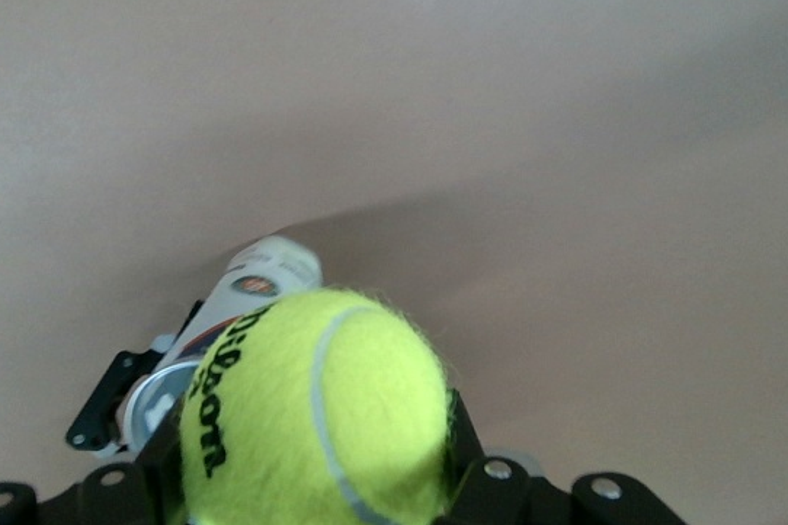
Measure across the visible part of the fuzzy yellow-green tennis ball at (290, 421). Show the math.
True span ≈ 6.1 cm
Opposite edges: (182, 421), (447, 421)
Span in pixels = 447 - 182 = 265 px
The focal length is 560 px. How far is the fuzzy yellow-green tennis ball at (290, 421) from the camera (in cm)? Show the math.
Depth = focal length × true span / span in pixels = 560 × 6.1 / 265 = 12.9 cm
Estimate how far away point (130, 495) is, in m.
0.10
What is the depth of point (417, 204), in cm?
42.8
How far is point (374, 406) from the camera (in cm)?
12.1
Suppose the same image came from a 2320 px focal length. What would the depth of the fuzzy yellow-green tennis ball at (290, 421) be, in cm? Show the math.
Depth = focal length × true span / span in pixels = 2320 × 6.1 / 265 = 53.4 cm
